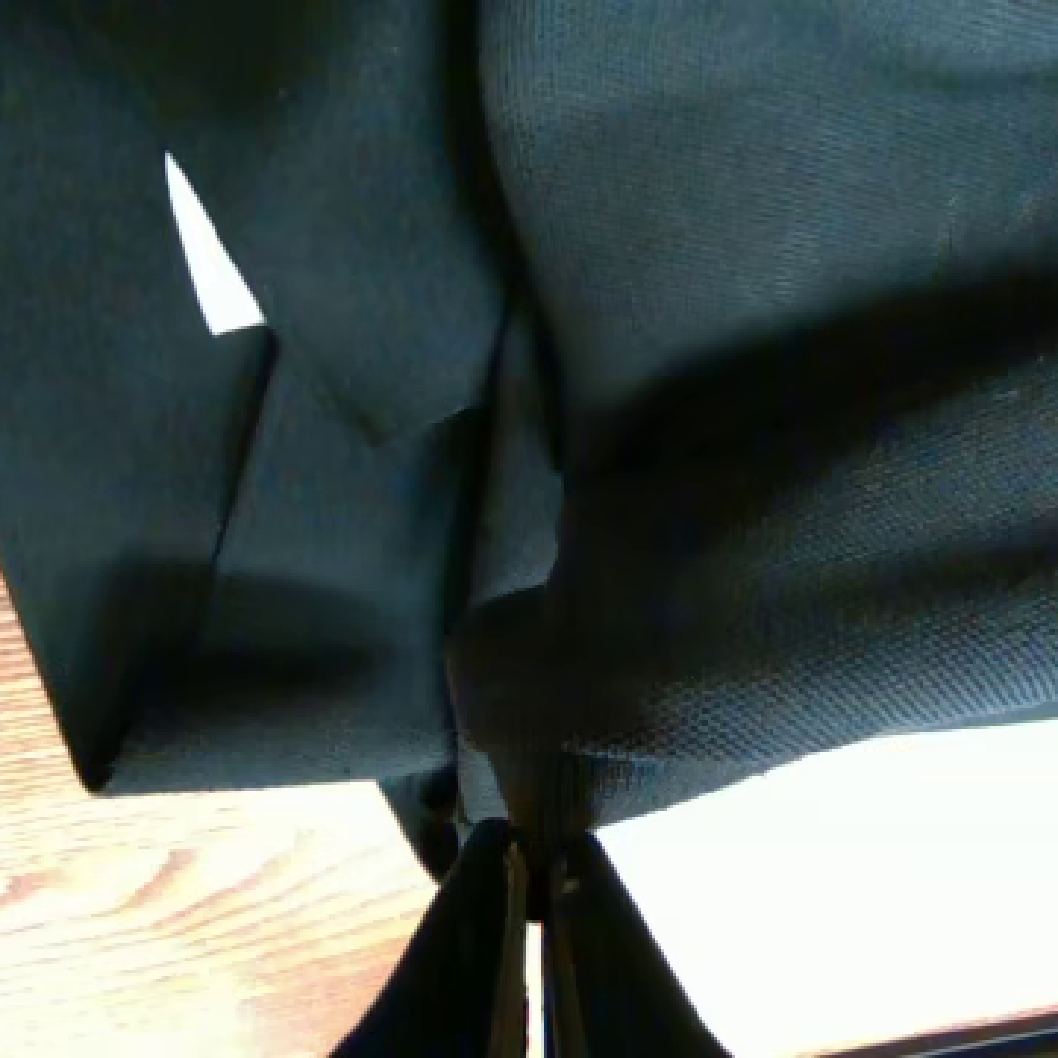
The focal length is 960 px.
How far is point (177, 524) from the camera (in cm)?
15.8
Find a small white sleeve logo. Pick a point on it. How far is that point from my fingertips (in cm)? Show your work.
Where the fingertips would meet: pixel (531, 869), depth ≈ 9.5 cm
Small white sleeve logo: pixel (227, 304), depth ≈ 13.9 cm
Ahead = object depth − fingertip depth = 13.9 − 9.5 = 4.4 cm
Right of the fingertips ≈ -4.5 cm
Down from the fingertips ≈ -6.7 cm
Straight-line distance = √(ahead² + right² + down²) = √(4.4² + (-4.5)² + (-6.7)²) = 9.2 cm
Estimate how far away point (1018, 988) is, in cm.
35.8
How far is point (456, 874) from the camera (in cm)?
8.0
